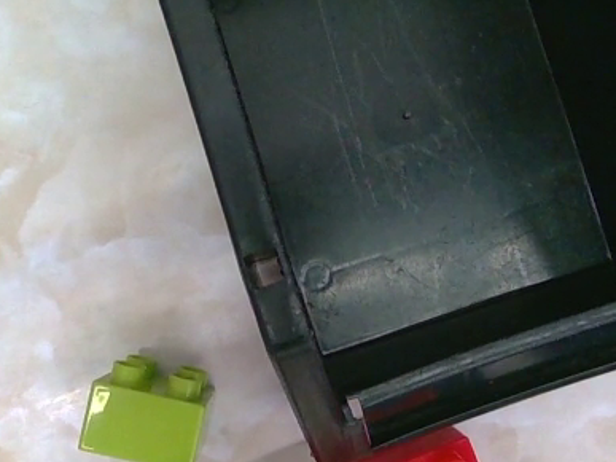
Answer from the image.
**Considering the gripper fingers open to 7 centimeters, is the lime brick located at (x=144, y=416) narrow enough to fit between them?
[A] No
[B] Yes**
[B]

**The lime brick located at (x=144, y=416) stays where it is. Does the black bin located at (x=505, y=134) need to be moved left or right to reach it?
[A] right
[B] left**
[B]

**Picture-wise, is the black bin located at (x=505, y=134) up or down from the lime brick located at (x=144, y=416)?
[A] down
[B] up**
[B]

